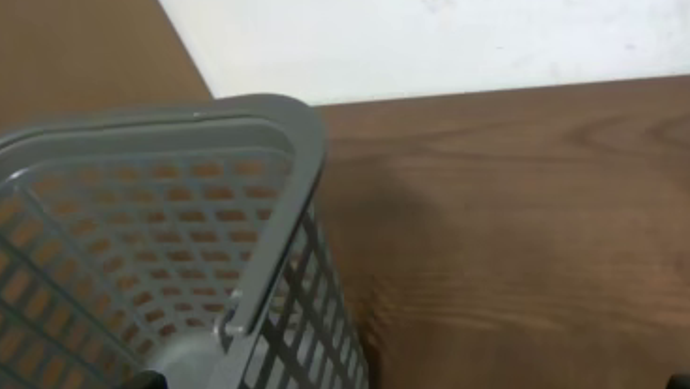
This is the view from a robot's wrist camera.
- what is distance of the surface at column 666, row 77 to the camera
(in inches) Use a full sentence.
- In this image, the depth of the surface at column 666, row 77 is roughly 27.4 in.
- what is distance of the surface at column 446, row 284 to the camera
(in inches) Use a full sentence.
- In this image, the depth of the surface at column 446, row 284 is roughly 23.4 in.
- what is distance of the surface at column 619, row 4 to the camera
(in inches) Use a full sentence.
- In this image, the depth of the surface at column 619, row 4 is roughly 25.8 in.
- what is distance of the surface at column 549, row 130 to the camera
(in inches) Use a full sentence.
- In this image, the depth of the surface at column 549, row 130 is roughly 27.5 in.
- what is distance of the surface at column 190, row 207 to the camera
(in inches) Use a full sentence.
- In this image, the depth of the surface at column 190, row 207 is roughly 18.4 in.
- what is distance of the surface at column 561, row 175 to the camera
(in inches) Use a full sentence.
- In this image, the depth of the surface at column 561, row 175 is roughly 25.4 in.
